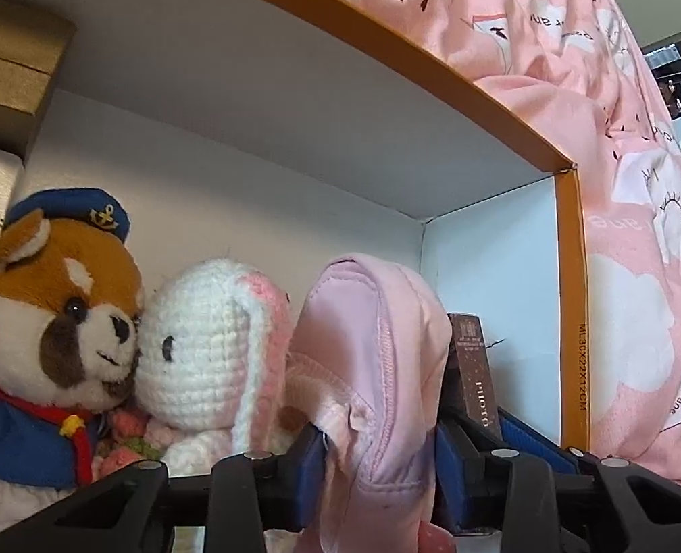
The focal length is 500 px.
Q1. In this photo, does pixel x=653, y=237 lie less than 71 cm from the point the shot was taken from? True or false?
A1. True.

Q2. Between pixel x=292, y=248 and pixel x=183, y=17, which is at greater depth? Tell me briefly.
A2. Given pixel x=292, y=248 and pixel x=183, y=17, the farther one from the lens is pixel x=292, y=248.

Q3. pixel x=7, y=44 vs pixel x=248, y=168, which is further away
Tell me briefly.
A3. As for pixel x=7, y=44 and pixel x=248, y=168, the farther away is pixel x=248, y=168.

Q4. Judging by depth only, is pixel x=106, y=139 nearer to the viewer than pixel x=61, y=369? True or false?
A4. False.

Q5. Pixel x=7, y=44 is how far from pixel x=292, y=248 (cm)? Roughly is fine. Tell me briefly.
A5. The distance from pixel x=292, y=248 to pixel x=7, y=44 is 17 cm.

